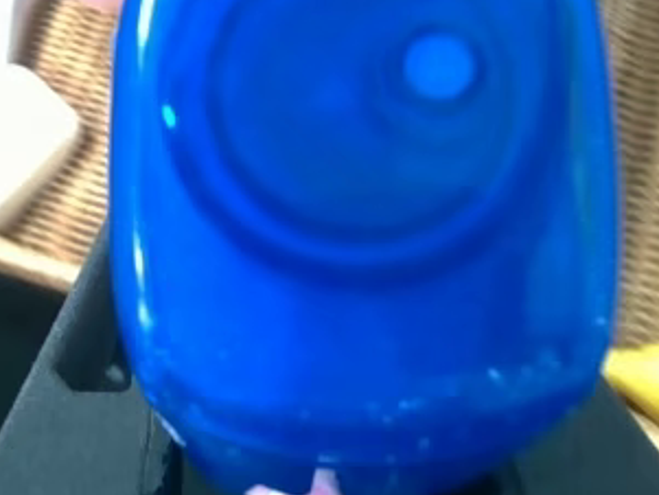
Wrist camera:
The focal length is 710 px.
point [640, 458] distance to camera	3 in
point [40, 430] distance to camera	3 in
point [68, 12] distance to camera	15 in
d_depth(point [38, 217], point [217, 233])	12 in
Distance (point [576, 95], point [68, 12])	15 in
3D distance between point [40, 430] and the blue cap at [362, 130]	2 in
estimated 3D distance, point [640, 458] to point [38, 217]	13 in
